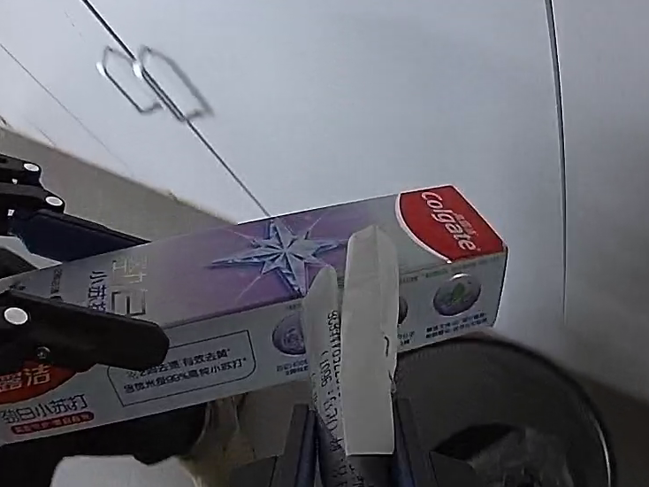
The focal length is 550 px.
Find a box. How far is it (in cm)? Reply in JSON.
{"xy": [221, 289], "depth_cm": 17.3}
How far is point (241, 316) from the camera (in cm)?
17.0
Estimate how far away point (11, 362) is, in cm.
13.0
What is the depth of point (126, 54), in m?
0.450
